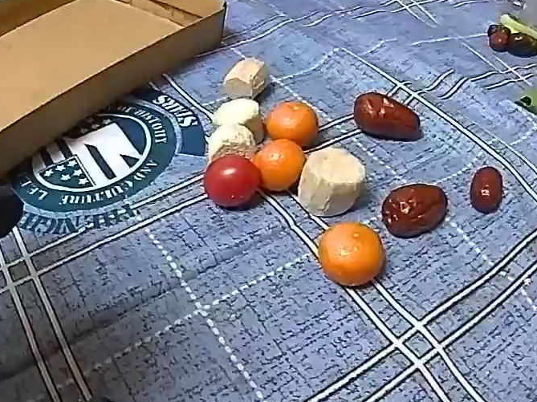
Input: If the wrist turned the camera away from the cardboard box at <63, 46>, would it be turning right or left?
(A) left (B) right
Output: B
Input: To find the cardboard box at <63, 46> in a copy of this photo flipped top-to-bottom, should you look on the left or right?
(A) right (B) left
Output: B
